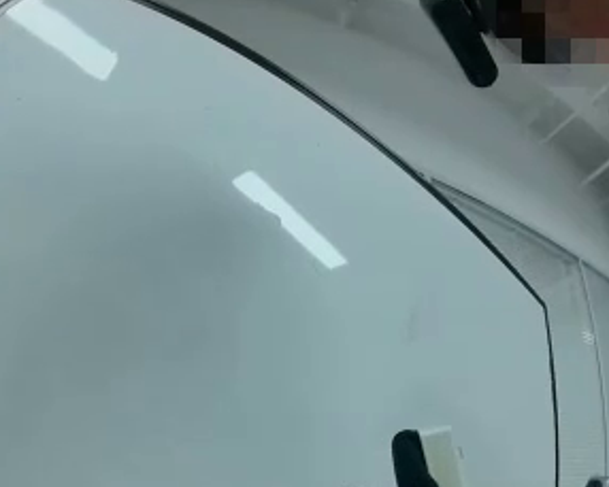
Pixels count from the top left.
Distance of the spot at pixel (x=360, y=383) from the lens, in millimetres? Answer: Roughly 282 millimetres from the viewpoint.
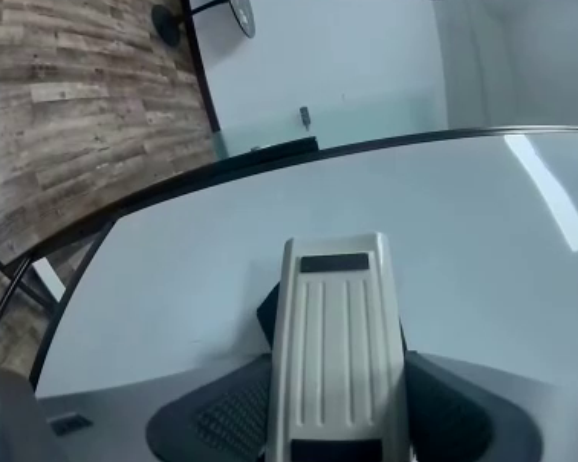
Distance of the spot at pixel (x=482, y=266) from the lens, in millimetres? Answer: Roughly 109 millimetres from the viewpoint.
